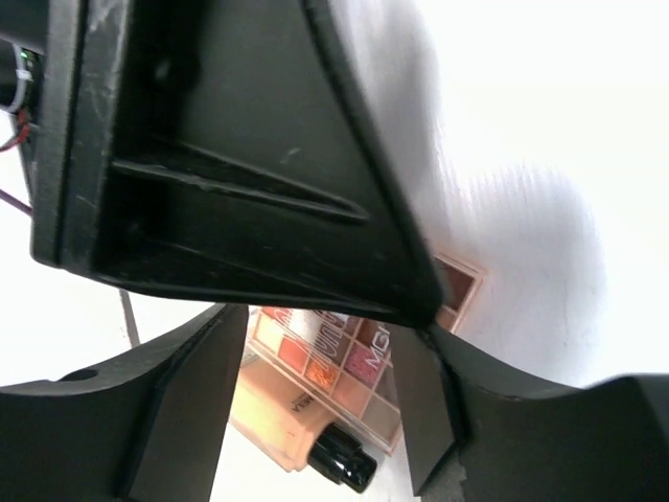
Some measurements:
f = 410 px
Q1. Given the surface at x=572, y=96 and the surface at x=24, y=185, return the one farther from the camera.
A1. The surface at x=24, y=185 is farther.

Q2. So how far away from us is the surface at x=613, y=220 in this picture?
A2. The camera is 0.141 m from the surface at x=613, y=220.

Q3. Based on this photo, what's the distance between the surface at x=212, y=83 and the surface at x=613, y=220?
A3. Approximately 0.139 m.

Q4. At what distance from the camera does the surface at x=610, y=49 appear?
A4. 0.134 m or so.

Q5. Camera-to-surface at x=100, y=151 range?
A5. Approximately 0.062 m.

